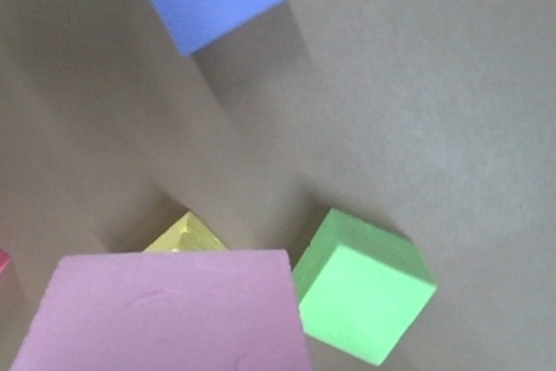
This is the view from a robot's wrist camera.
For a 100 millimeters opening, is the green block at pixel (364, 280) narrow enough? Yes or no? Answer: yes
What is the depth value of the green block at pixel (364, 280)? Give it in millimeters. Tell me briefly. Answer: Measured from the camera, the green block at pixel (364, 280) is 302 millimeters away.
